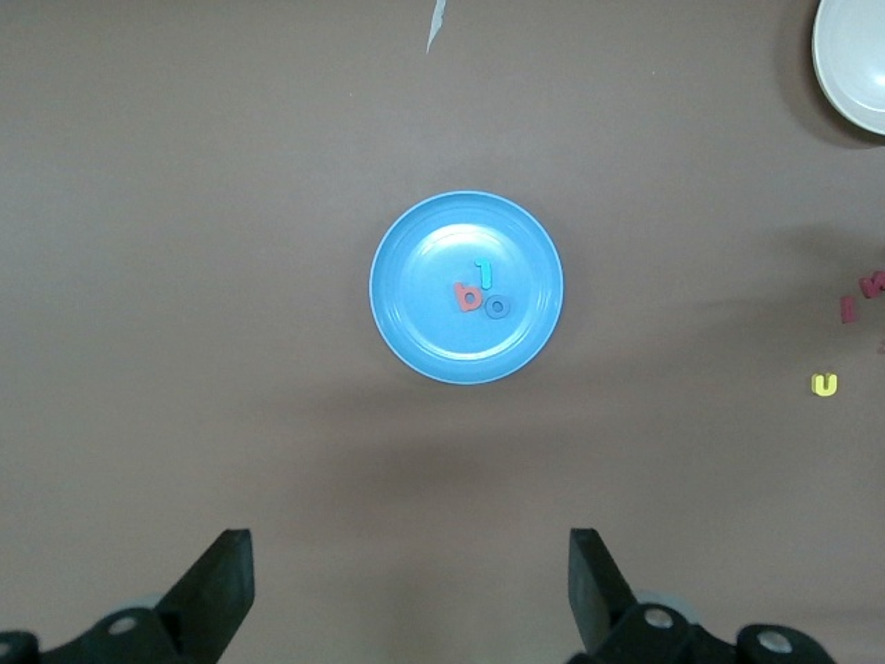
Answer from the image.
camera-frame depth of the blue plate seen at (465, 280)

56.3 cm

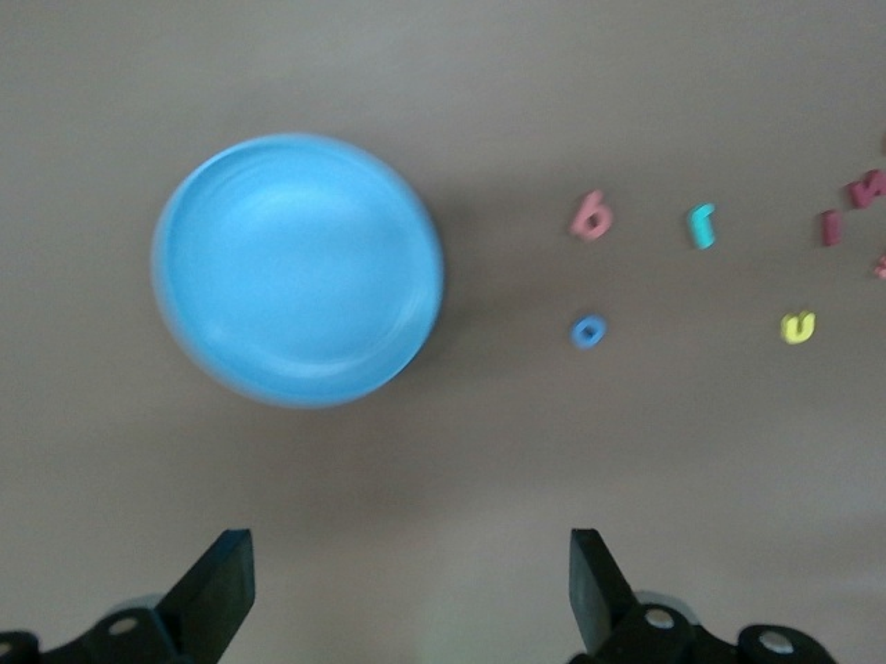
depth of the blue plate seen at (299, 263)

39.6 cm

